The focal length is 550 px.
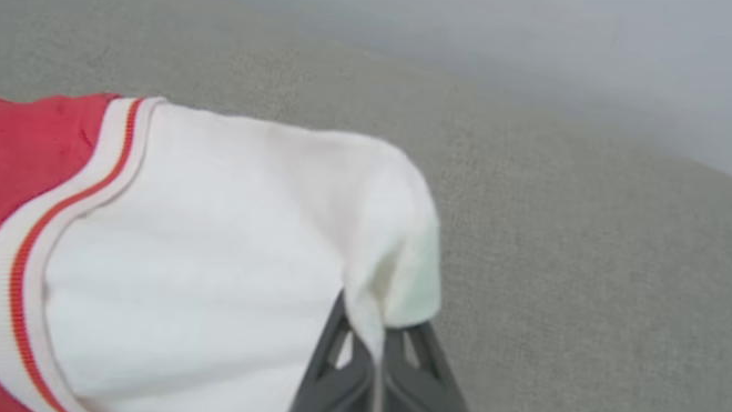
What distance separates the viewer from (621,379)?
0.935ft

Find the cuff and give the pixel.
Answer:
[394,283]

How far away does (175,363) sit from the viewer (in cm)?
13.0

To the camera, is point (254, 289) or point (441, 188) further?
point (441, 188)

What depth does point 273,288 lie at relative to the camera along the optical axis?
12.6 cm

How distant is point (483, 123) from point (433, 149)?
0.046 m

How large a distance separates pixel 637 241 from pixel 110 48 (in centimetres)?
34.6

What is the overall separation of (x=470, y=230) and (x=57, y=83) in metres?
0.253

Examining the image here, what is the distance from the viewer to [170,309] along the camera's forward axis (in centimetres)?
13.1

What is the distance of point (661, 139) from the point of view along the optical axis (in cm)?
55.5

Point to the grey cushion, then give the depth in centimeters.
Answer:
(659, 372), 29.1 centimeters

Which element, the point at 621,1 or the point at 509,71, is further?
the point at 509,71

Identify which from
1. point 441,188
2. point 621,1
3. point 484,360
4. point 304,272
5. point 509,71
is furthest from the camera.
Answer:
point 509,71

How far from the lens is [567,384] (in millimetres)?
277

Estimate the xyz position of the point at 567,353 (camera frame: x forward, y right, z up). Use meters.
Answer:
(0.285, 0.109, -0.080)

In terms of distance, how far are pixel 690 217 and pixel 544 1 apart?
22.3cm

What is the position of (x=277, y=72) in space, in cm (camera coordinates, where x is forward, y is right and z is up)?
(35.4, -5.6, 8.4)

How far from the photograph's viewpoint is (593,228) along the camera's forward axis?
0.333 m

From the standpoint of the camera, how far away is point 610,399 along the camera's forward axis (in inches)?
10.95
